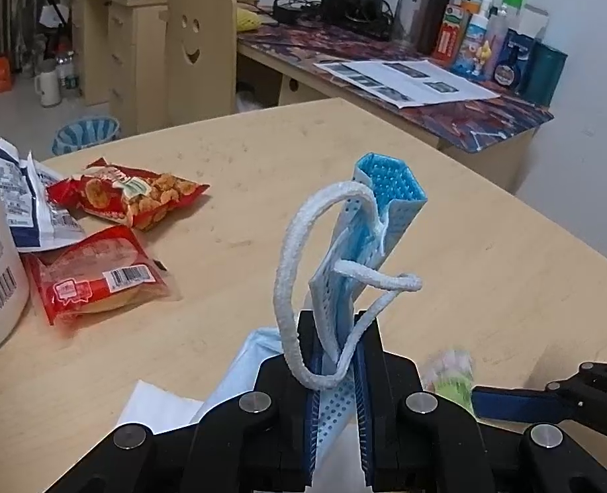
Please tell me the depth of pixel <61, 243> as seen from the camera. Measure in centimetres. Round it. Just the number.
23
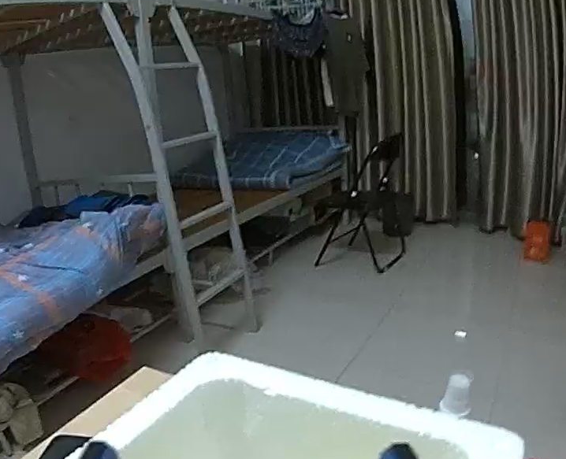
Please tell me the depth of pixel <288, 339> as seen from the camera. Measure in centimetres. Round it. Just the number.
203
